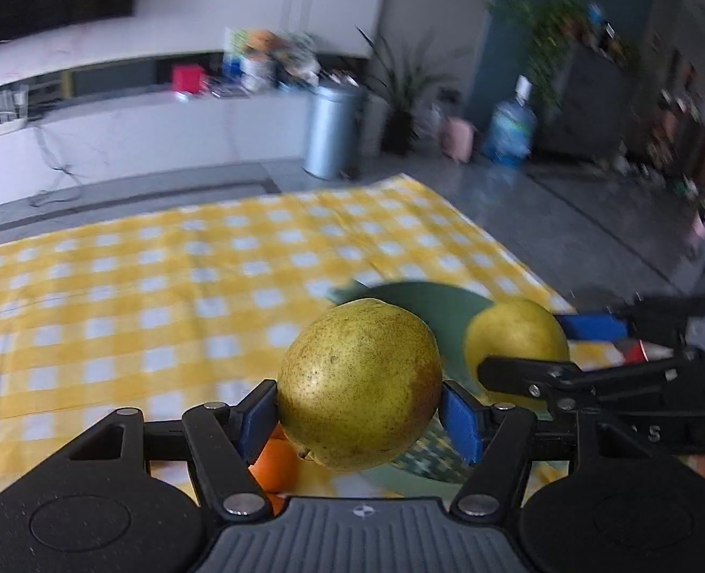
Compute the depth of the spot at pixel (372, 338) in camera coordinates. Round it. Write numbers in words.
=> thirteen centimetres
Which is the more distant of the spot at pixel (535, 18) and the green bowl located at (431, 305)?
=> the spot at pixel (535, 18)
Give the pixel coordinates of a speckled yellow-green pear.
=> (359, 383)
Where in the image can you see a yellow checked tablecloth?
=> (120, 310)
